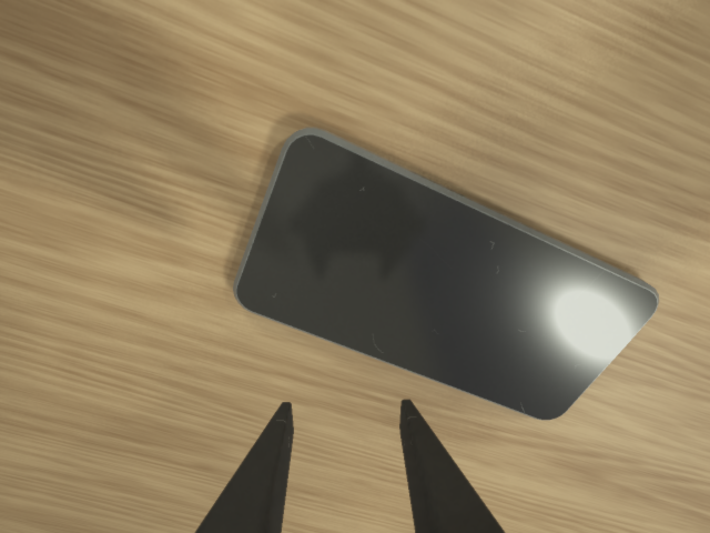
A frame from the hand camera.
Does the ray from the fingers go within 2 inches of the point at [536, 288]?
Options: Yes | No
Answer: No
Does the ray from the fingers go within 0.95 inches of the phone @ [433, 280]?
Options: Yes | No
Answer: No
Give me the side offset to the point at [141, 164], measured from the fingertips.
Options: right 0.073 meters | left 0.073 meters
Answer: left 0.073 meters
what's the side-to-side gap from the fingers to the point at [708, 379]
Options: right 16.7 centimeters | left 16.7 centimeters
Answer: right 16.7 centimeters
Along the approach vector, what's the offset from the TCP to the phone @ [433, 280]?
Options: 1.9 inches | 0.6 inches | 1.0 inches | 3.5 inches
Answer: 1.9 inches
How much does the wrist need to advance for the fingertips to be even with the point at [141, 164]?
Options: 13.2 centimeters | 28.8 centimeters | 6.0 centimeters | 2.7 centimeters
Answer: 6.0 centimeters
